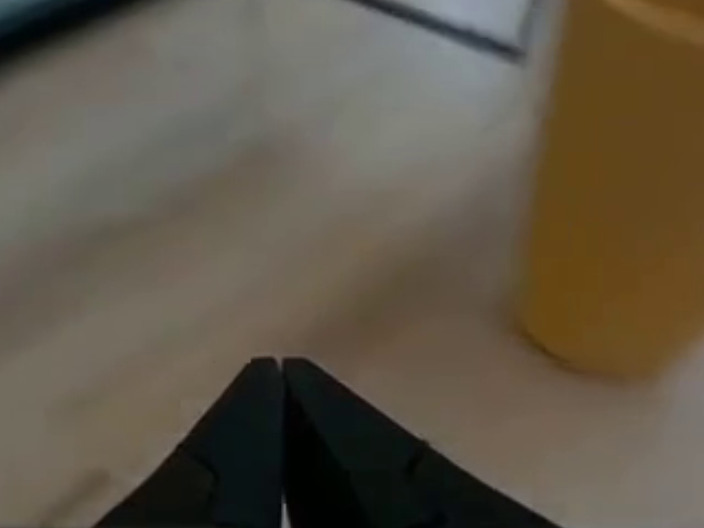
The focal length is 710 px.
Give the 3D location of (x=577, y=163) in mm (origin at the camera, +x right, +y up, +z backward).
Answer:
(56, 26, -196)

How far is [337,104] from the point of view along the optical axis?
356 millimetres

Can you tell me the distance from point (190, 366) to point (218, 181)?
0.331ft

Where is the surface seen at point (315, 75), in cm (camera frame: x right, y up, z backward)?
(-2.0, 9.8, -37.3)

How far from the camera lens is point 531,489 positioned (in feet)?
0.717

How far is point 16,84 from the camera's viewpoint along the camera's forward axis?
355 mm

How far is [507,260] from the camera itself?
0.286 m

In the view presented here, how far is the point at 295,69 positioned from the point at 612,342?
8.65 inches

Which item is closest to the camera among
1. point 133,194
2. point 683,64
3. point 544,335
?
point 683,64

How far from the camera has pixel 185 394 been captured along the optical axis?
0.753 feet

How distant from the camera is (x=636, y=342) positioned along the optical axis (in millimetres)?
234

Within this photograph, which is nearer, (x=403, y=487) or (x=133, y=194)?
(x=403, y=487)

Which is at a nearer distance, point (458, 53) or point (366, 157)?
point (366, 157)

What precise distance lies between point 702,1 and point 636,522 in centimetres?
14.9

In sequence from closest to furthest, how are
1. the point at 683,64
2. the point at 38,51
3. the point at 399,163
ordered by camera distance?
the point at 683,64, the point at 399,163, the point at 38,51

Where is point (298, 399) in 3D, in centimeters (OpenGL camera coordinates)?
(-0.7, -1.7, -8.8)

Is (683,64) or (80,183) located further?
(80,183)

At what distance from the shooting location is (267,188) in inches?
12.10

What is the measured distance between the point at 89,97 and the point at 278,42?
11.0cm

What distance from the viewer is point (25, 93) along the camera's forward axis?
0.351 meters

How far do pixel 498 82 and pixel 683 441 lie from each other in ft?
0.669

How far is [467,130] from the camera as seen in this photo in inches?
13.62

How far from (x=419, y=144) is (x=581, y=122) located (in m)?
0.153
